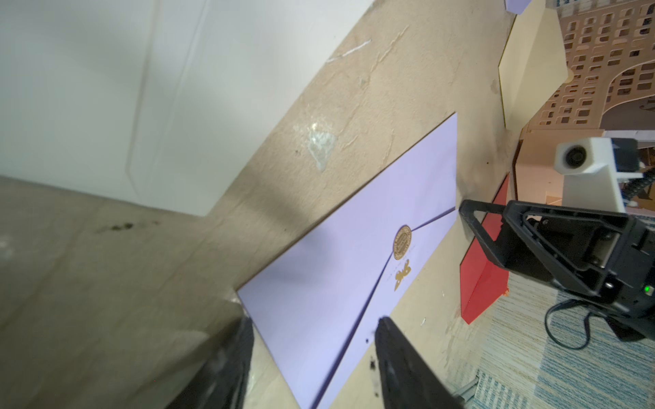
lateral delta fingertips to the round gold seal
1. 0.066 metres right
2. 0.066 metres left
1
In a straight line, how far is the lilac envelope located at <317, 300> from the fingertips?
1. 0.016 metres
2. 0.027 metres
2
How far ahead, along the approach direction, is the round gold seal from the gripper fingers?
1. 0.080 metres
2. 0.039 metres
1
